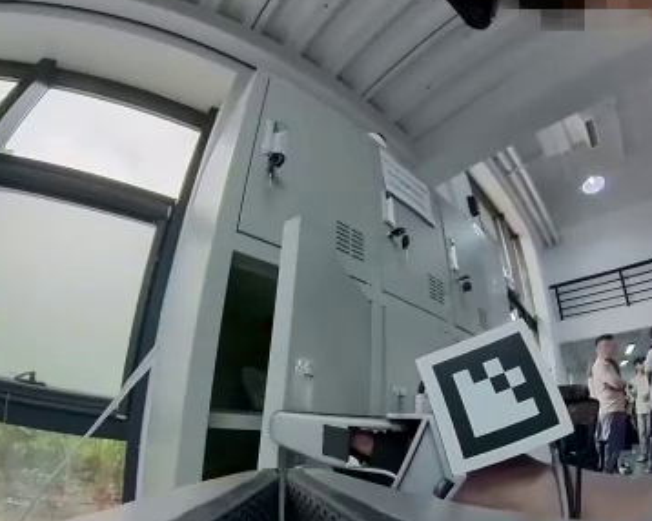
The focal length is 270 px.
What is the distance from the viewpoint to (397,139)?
1.82 meters

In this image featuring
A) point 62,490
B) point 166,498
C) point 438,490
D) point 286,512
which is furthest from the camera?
point 62,490

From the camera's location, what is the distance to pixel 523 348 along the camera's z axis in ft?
0.42

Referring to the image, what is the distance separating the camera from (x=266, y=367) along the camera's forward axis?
639 mm

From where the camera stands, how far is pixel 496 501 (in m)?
0.10

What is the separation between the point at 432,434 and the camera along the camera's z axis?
0.12m

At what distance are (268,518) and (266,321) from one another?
623 mm

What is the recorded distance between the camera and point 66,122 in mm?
946

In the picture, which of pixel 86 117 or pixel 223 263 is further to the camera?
pixel 86 117

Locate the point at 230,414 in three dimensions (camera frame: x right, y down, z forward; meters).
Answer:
(-0.124, 0.201, 0.308)

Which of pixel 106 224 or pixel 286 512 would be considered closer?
pixel 286 512

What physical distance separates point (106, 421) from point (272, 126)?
3.050 ft

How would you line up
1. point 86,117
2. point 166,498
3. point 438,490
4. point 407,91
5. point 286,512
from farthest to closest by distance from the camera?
1. point 407,91
2. point 86,117
3. point 438,490
4. point 286,512
5. point 166,498

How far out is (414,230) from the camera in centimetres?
69.1

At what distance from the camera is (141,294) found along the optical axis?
0.84 m

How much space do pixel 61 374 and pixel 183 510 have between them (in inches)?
42.27

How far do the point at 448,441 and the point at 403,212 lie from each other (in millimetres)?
624

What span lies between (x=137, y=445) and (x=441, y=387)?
0.93 metres

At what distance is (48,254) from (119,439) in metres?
0.76

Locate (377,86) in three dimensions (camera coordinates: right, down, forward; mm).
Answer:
(332, -1054, 1635)

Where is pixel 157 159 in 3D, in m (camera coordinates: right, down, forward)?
(-0.765, -0.521, 1.171)

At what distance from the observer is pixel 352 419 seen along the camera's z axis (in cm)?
15.4
